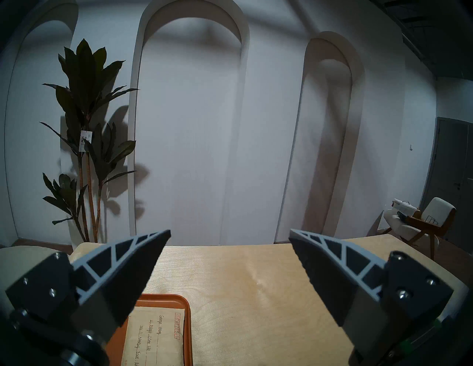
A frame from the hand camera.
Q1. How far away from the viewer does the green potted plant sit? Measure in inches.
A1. 30.6

